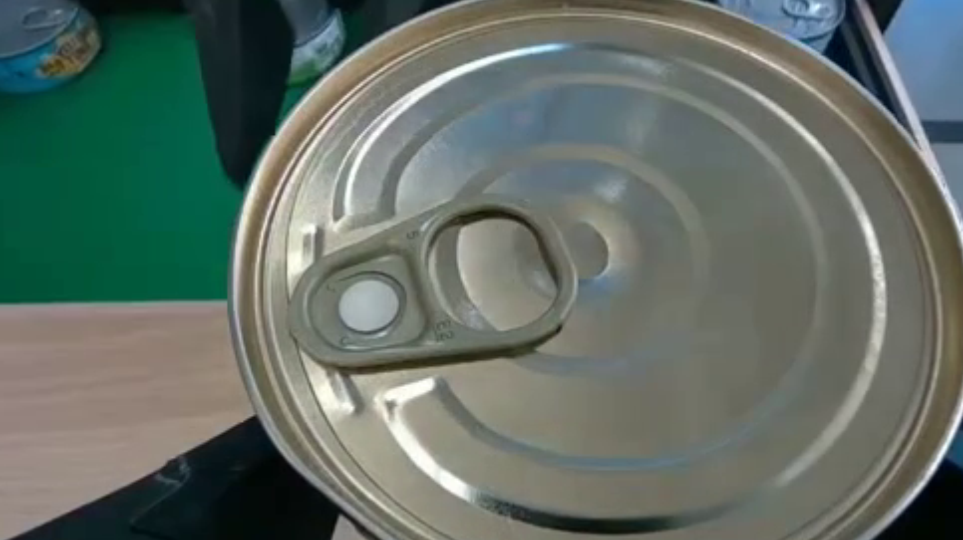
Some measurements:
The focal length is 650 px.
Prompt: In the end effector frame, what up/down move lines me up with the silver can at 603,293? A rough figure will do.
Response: up by 3 centimeters

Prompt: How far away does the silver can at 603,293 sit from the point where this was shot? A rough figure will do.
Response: 8 centimeters

